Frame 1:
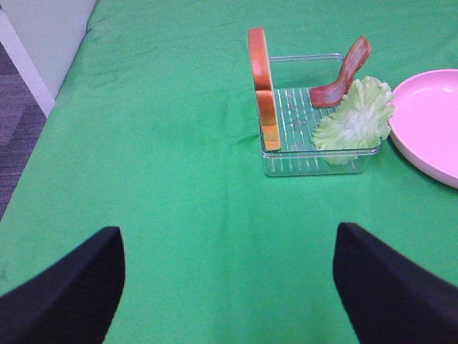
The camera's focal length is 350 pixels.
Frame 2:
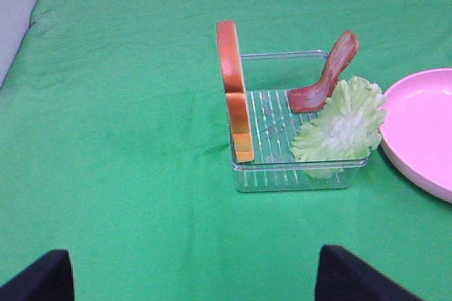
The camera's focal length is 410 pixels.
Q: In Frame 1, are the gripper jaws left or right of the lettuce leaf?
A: left
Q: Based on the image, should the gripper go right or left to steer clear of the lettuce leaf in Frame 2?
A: left
